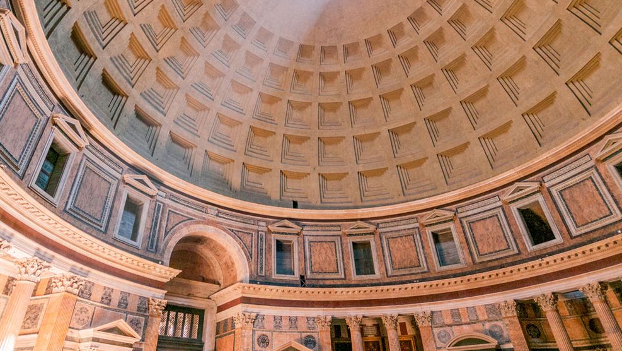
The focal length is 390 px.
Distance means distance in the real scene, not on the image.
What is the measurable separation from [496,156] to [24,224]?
21334 mm

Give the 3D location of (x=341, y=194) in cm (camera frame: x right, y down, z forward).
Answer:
(171, 113, 2371)

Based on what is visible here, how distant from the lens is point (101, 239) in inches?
556

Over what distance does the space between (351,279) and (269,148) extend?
8945 mm

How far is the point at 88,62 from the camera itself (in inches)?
602

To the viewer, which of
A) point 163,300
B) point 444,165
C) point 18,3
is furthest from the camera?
point 444,165

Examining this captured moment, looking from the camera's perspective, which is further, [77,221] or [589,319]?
[589,319]

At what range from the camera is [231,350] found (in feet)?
59.4

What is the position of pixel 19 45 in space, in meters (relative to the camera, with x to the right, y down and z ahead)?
(-8.96, -3.98, 10.95)

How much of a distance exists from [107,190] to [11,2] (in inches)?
294

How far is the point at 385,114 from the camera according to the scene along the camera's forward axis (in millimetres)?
23934

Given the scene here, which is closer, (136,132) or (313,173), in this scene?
(136,132)

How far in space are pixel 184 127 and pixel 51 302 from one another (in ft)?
35.7

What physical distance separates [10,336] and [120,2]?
43.5 ft

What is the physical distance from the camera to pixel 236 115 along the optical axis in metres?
22.5

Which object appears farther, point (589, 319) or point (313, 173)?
point (313, 173)

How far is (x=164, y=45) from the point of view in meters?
18.7

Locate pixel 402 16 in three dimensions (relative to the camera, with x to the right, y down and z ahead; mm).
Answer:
(5149, -9167, 22574)

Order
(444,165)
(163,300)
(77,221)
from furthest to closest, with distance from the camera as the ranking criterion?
(444,165)
(163,300)
(77,221)

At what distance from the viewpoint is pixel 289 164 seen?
77.6ft

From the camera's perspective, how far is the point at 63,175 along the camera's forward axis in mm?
13250

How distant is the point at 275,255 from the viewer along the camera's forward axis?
68.4 feet

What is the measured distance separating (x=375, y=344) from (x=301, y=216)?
24.8 feet
